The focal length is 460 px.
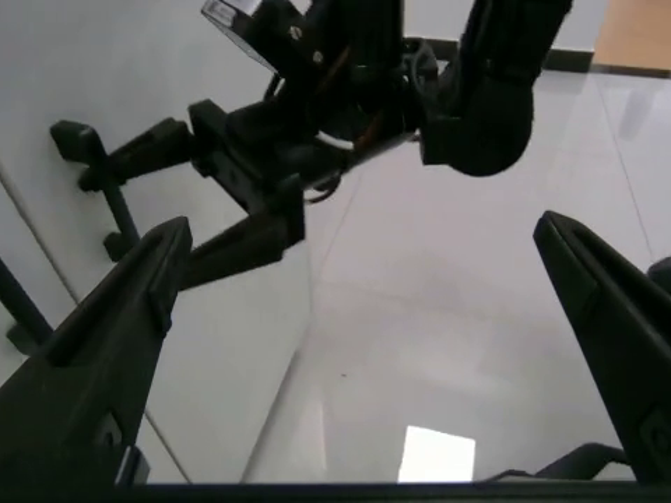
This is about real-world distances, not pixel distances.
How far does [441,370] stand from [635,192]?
85.1 centimetres

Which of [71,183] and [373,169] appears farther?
[373,169]

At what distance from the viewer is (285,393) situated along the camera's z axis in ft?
2.866

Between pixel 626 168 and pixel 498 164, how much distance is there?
1.311m

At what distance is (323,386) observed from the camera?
2.905 feet

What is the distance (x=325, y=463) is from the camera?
0.783 m

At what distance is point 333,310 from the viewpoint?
1.011 m

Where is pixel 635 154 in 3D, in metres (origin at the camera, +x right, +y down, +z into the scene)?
(0.937, -0.303, 1.422)

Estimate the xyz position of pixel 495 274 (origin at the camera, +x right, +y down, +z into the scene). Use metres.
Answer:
(0.376, 0.054, 1.073)

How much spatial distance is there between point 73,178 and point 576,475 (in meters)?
0.619

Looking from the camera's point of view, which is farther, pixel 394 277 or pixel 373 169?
pixel 373 169

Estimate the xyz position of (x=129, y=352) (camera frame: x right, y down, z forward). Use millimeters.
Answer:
(-41, 20, 91)

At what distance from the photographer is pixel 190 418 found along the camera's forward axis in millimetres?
480

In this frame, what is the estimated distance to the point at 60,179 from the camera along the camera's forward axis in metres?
0.281

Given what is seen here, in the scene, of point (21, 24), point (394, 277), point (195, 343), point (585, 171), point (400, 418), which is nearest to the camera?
point (21, 24)

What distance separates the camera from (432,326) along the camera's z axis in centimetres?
97.5

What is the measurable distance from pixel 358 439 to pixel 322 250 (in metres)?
0.478

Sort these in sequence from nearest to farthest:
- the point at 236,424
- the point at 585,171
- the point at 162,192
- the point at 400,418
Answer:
1. the point at 162,192
2. the point at 236,424
3. the point at 400,418
4. the point at 585,171

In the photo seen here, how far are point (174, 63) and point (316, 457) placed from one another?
0.668 meters

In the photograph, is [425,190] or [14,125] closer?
[14,125]

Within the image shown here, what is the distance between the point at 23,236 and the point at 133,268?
20.3 centimetres

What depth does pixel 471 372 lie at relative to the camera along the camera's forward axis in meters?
0.898

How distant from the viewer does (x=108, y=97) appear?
309 millimetres
